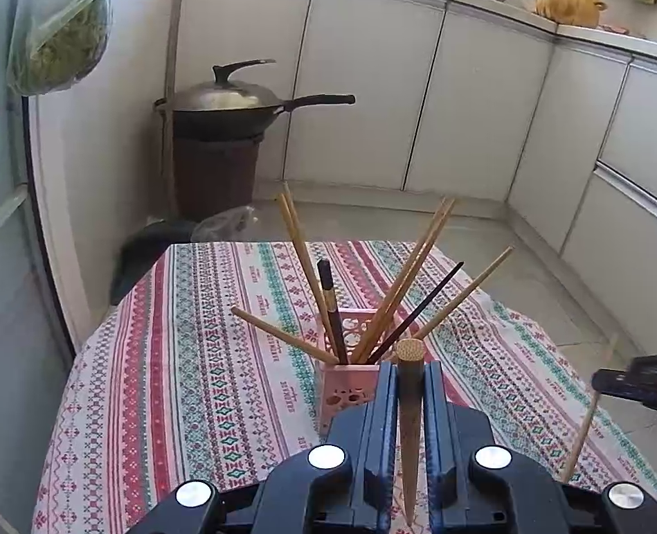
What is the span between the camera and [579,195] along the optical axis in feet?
3.458

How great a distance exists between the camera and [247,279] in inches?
22.81

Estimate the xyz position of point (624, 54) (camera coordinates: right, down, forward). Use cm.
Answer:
(75.3, -58.1, 82.5)

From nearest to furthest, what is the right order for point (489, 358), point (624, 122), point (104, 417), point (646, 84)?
point (104, 417) → point (489, 358) → point (646, 84) → point (624, 122)

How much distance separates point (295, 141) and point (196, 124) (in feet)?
1.366

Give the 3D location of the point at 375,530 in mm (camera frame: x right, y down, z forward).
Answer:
(6, 46, 65)

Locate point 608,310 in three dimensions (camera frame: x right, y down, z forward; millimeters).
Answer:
(720, 115, 930)

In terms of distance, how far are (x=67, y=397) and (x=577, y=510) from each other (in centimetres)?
45.9

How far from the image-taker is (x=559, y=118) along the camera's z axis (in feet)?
3.718

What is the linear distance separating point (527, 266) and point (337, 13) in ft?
3.208

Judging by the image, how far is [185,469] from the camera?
1.096 feet

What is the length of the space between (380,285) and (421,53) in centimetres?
88.9

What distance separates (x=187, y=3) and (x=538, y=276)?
1.349m

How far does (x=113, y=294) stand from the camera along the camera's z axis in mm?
901

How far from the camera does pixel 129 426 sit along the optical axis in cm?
36.1

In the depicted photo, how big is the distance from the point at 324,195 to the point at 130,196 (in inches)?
25.32

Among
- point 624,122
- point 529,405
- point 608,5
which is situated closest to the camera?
point 529,405

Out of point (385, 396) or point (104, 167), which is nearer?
point (385, 396)

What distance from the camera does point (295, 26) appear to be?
42.83 inches

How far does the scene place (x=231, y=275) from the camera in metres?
0.584

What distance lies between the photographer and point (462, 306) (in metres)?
0.570

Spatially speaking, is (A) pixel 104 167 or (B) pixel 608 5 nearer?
(A) pixel 104 167

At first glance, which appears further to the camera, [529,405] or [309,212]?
[309,212]
